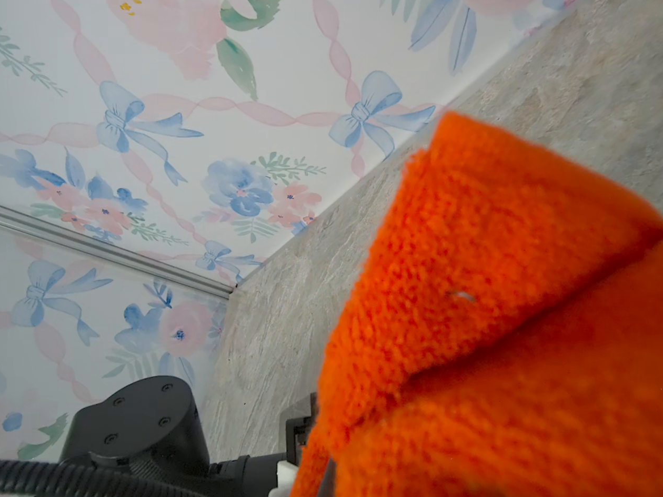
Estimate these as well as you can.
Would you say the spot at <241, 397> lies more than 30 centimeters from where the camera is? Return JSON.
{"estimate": true}
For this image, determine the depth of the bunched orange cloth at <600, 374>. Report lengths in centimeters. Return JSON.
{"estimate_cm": 5.0}
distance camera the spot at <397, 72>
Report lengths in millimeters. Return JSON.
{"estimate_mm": 512}
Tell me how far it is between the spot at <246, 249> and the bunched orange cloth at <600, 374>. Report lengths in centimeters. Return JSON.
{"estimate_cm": 89.3}
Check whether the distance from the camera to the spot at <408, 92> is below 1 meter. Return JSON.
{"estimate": true}
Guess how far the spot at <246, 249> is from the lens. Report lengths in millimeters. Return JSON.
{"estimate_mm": 908}
